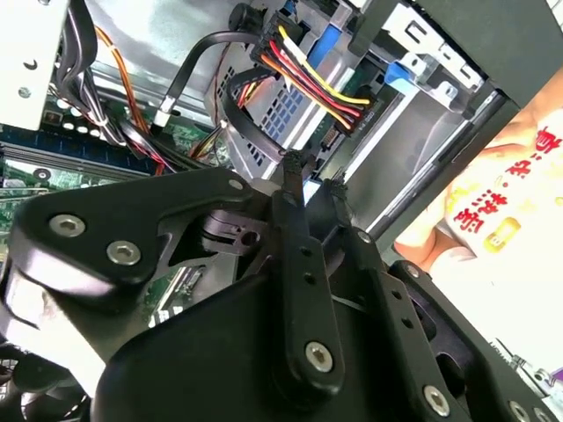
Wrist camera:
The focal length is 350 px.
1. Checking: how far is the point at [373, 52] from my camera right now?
Roughly 16.6 centimetres from the viewpoint.
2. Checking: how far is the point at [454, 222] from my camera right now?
Roughly 70.7 centimetres from the viewpoint.
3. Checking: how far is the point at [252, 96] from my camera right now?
Roughly 23.7 centimetres from the viewpoint.
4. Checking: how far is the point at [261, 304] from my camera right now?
Roughly 7.8 centimetres from the viewpoint.
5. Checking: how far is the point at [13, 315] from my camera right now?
Roughly 7.0 centimetres from the viewpoint.
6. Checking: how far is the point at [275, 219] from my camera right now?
Roughly 10.5 centimetres from the viewpoint.
